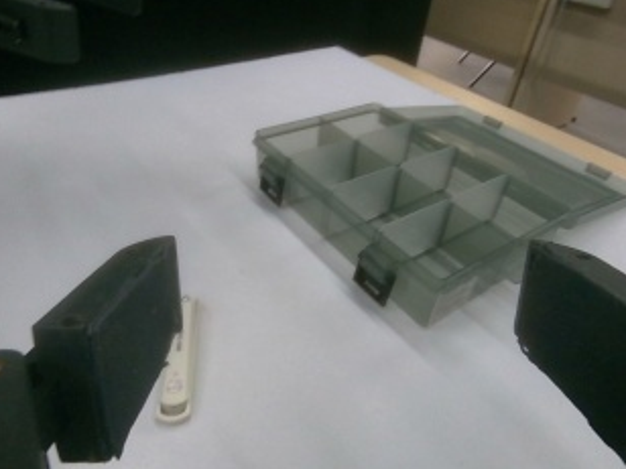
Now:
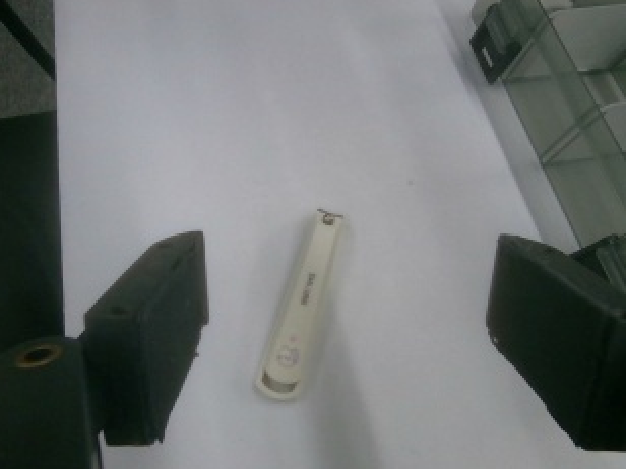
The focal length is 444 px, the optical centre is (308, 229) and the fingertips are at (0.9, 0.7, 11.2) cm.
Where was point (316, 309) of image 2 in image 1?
[188, 354]
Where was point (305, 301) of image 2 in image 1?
[179, 349]
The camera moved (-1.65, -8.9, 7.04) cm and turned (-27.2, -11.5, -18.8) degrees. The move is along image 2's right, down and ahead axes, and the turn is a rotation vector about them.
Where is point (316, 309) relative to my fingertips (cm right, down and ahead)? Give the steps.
In image 1: (188, 354)
Lens distortion: small
With the camera's turn undone = (188, 354) rotated by (27.2, 11.5, 18.8) degrees = (282, 112)
Parallax in y = 112 − 309 = -197 px
Pixels from centre = 112 − 229 = -117 px
Depth = (focal length × move down − pixels from centre × move ahead) / parallax = (444 × (-8.9) − (-117) × 7.04) / (-197) = (-3951.6 − (-823.68)) / (-197) = -3127.92 / (-197) = 15.9 cm
Right of the camera = (x − centre x) × depth / focal length = (316 − 308) × 15.9 / 444 = 0.3 cm
Down from the camera = (y − centre y) × depth / focal length = (309 − 229) × 15.9 / 444 = 2.9 cm
From the fingertips = (right, down, depth) − fingertips = (0.3, 2.9, 15.9) − (0.9, 0.7, 11.2) = (-0.6, 2.2, 4.7) cm
Between the fingers? no
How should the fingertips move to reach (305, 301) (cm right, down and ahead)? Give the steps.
In image 1: (179, 349)
Lens distortion: small
With the camera's turn undone = (179, 349) rotated by (27.2, 11.5, 18.8) degrees = (275, 104)
Parallax in y = 104 − 301 = -197 px
Pixels from centre = 104 − 229 = -125 px
Depth = (focal length × move down − pixels from centre × move ahead) / parallax = (444 × (-8.9) − (-125) × 7.04) / (-197) = (-3951.6 − (-880)) / (-197) = -3071.6 / (-197) = 15.6 cm
Right of the camera = (x − centre x) × depth / focal length = (305 − 308) × 15.6 / 444 = -0.1 cm
Down from the camera = (y − centre y) × depth / focal length = (301 − 229) × 15.6 / 444 = 2.5 cm
From the fingertips = (right, down, depth) − fingertips = (-0.1, 2.5, 15.6) − (0.9, 0.7, 11.2) = (-1.0, 1.8, 4.4) cm
Between the fingers? no
